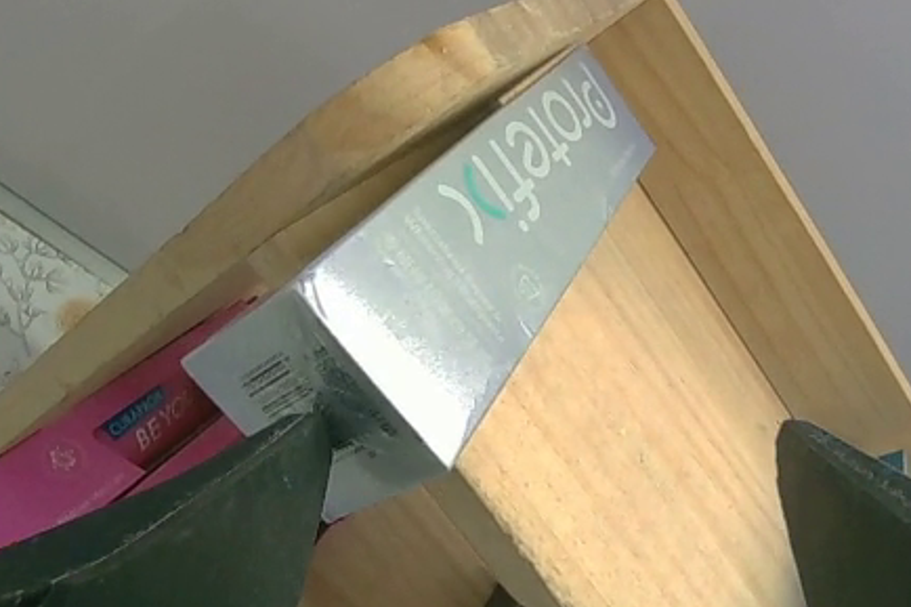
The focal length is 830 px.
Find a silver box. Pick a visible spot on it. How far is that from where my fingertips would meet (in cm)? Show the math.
Where the fingertips would meet: at (548, 435), depth ~ 14.9 cm
Silver box: at (458, 276), depth ~ 16.8 cm
Ahead = object depth - fingertip depth = 16.8 - 14.9 = 1.9 cm
Right of the fingertips ~ -1.9 cm
Down from the fingertips ~ -3.0 cm
Total distance = sqrt(ahead**2 + right**2 + down**2) = sqrt(1.9**2 + (-1.9)**2 + (-3.0)**2) = 4.0 cm
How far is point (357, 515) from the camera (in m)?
0.441
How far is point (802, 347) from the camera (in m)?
0.361
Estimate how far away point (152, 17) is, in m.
0.498
